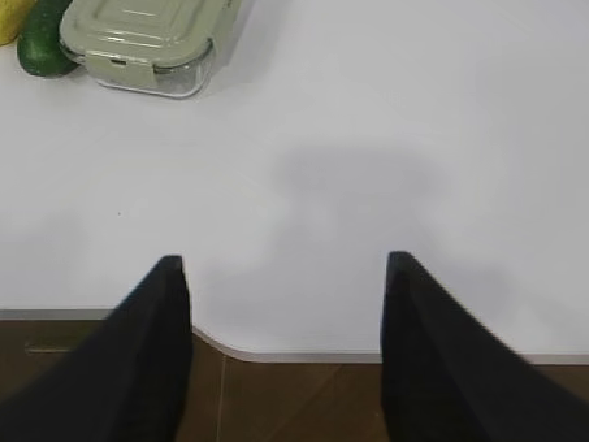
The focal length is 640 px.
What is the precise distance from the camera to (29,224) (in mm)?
398

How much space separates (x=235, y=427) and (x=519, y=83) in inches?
34.88

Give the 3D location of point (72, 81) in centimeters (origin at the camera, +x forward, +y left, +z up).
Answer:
(45.6, 16.1, 10.1)

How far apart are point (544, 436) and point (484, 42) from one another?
0.436 meters

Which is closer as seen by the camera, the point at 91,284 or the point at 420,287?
the point at 420,287

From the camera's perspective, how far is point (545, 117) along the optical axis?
1.396 ft

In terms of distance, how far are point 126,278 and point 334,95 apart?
0.186 metres

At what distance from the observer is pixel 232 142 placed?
424 millimetres

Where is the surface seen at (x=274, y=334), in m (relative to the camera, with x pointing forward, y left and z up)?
(0.359, 0.011, -0.062)

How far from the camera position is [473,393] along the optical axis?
0.252 feet

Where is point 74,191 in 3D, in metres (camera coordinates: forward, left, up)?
(0.409, 0.141, 0.019)

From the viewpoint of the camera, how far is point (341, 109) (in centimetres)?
43.5

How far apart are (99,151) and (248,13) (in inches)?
6.34

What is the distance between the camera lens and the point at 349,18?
0.478 meters

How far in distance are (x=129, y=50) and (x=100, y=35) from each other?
0.074 ft

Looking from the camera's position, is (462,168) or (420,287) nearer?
(420,287)

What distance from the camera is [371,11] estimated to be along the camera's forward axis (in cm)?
48.1

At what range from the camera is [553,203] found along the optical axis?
0.394 metres

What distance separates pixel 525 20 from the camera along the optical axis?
0.471 metres

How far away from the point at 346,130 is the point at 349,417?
845 mm

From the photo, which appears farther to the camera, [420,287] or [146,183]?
[146,183]
